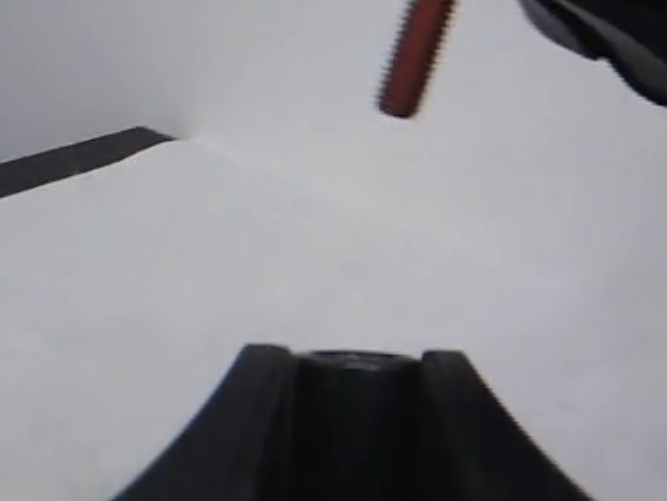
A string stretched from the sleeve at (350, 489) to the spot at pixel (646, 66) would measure 12.4cm.
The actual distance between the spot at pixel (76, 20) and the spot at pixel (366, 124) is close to 34.7cm.
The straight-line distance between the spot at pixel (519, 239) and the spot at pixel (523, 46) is 17.3cm.
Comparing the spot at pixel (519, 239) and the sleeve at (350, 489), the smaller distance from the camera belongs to the sleeve at (350, 489).
